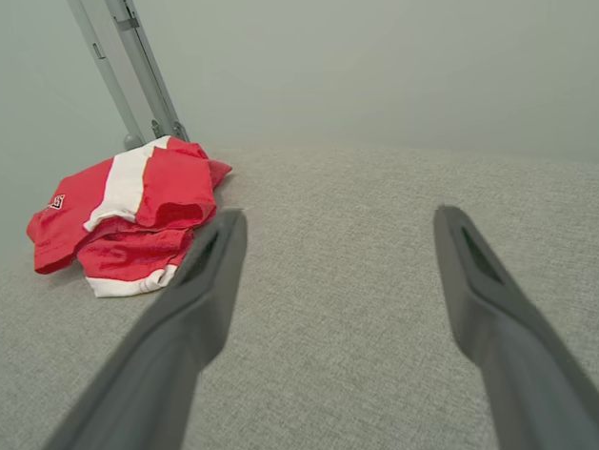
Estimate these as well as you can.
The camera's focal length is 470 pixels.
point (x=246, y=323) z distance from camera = 0.30 m
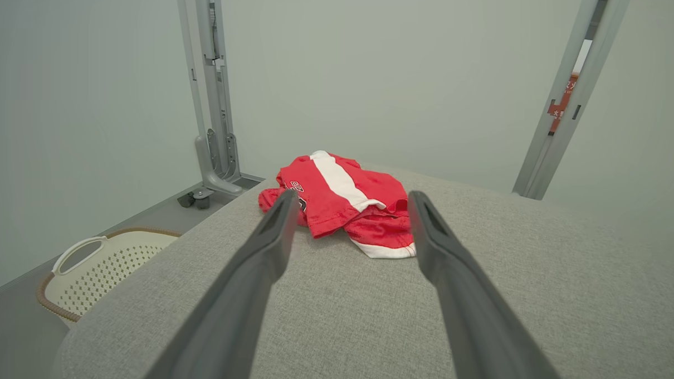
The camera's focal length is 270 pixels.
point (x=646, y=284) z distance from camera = 0.28 m
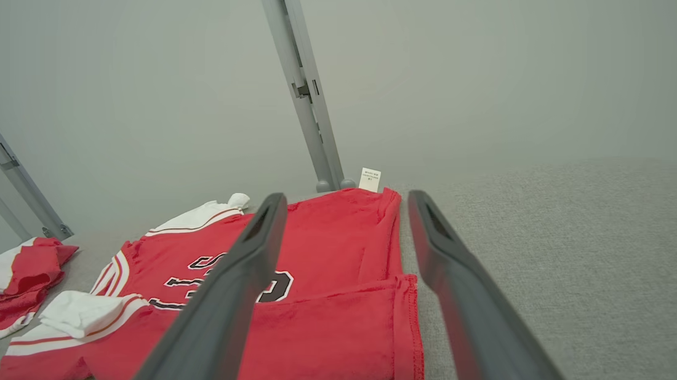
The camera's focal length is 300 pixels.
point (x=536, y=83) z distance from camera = 0.63 m
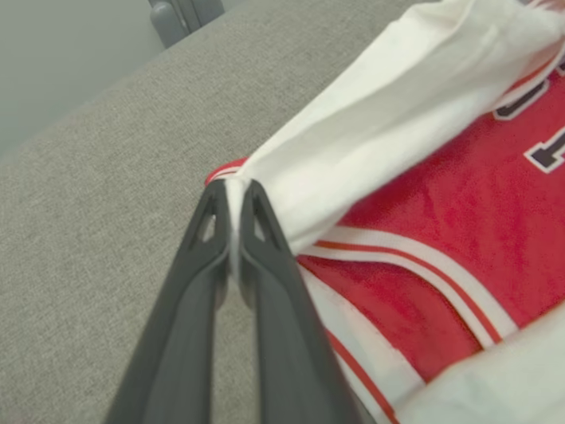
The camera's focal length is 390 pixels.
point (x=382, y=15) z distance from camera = 0.25 m
